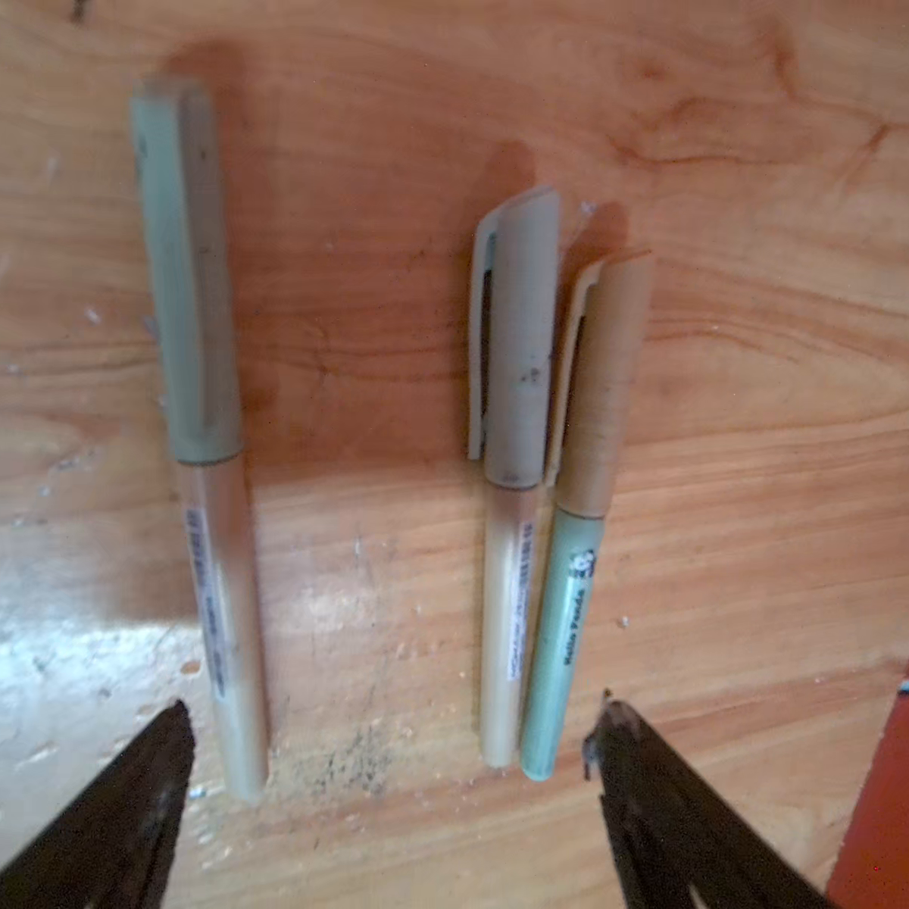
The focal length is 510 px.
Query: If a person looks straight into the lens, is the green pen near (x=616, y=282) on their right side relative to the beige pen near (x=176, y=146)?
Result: no
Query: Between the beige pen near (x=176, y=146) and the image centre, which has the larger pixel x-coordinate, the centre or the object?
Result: the centre
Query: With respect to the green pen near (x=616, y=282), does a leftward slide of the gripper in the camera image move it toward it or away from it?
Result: away from it
